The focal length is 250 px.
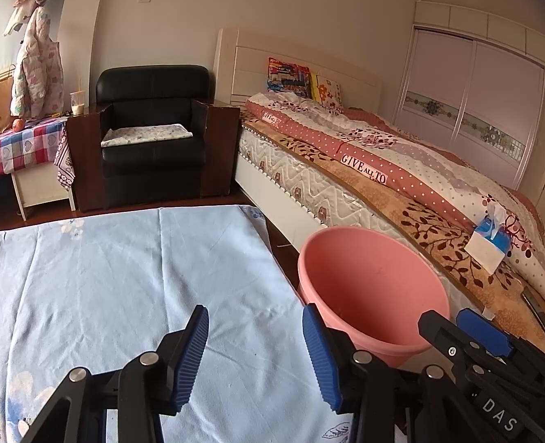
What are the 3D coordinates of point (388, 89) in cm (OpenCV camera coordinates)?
(137.4, -158.5, 246.3)

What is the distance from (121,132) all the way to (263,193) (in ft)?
2.82

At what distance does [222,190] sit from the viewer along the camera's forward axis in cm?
146.4

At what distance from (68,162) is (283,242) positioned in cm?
116.0

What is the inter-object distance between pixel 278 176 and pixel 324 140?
0.884 feet

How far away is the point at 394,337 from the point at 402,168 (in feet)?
1.56

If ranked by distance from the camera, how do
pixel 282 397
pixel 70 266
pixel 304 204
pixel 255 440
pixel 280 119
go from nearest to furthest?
pixel 255 440 → pixel 282 397 → pixel 70 266 → pixel 304 204 → pixel 280 119

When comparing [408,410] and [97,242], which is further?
[97,242]

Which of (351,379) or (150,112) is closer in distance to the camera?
(351,379)

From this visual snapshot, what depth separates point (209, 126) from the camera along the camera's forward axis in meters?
1.23

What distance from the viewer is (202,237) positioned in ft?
1.15

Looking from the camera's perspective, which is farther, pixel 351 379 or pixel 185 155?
pixel 185 155

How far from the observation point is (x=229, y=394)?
174 mm

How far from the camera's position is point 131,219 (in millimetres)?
341

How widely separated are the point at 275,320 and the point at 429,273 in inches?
9.90

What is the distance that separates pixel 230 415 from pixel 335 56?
8.359 feet

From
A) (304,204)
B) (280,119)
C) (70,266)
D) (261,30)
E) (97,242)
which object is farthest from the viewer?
(261,30)

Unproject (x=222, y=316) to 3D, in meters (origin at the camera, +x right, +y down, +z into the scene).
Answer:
(-0.051, 0.099, 0.246)

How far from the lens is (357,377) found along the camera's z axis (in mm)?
69

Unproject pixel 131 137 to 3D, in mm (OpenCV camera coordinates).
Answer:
(-709, -451, 1096)

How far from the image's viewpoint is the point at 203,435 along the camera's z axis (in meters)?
0.14

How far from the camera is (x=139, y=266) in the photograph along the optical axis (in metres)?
0.28

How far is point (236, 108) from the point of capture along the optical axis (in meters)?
1.24
